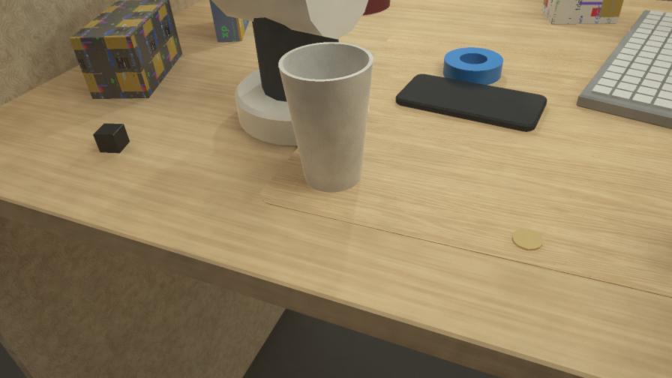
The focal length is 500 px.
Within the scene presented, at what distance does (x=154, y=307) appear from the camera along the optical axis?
94.8cm

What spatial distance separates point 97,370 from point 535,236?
2.512ft

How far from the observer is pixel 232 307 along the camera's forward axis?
1.225m

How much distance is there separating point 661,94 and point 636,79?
0.038m

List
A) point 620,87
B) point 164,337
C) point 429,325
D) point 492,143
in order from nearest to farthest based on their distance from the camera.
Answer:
point 429,325, point 492,143, point 620,87, point 164,337

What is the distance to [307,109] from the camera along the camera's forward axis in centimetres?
38.0

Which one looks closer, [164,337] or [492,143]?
[492,143]

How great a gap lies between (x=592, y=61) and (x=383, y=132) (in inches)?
11.79

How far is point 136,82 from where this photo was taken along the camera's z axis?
0.585 m

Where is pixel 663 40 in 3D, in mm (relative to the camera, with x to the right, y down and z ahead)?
(397, -181, 611)

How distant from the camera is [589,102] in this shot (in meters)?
0.518

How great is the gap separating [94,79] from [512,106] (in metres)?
0.469

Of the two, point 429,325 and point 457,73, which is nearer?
point 429,325

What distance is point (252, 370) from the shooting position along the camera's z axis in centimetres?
137.4

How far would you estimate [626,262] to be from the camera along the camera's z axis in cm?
35.3

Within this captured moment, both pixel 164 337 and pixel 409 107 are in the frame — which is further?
pixel 164 337

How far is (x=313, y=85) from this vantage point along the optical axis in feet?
1.189

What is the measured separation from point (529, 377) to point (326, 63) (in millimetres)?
279

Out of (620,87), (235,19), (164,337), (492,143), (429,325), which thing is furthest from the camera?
(164,337)

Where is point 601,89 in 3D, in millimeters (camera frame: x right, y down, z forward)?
(274, -103, 520)

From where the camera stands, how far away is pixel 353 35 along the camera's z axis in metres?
0.722

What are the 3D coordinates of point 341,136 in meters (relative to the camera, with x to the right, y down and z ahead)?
(0.004, -0.041, 0.394)

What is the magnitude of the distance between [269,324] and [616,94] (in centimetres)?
116.0
